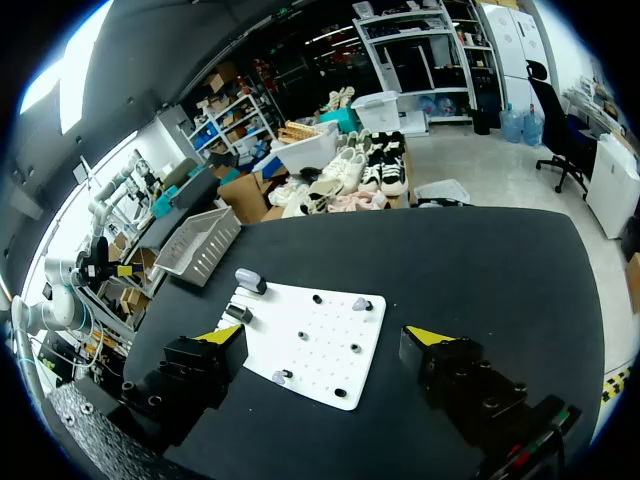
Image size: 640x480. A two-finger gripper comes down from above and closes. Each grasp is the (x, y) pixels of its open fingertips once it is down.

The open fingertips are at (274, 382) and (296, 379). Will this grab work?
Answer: Yes

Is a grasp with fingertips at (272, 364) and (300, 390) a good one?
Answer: Yes

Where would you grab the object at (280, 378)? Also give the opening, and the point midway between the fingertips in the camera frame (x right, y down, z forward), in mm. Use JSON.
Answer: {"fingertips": [[285, 363], [286, 393]], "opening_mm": 45, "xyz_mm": [-51, 170, 242]}

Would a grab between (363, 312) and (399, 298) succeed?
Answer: No

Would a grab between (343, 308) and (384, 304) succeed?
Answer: Yes

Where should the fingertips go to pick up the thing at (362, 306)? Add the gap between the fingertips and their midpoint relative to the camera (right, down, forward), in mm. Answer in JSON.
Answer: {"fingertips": [[345, 311], [381, 300]], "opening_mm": 52, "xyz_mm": [53, 75, 277]}

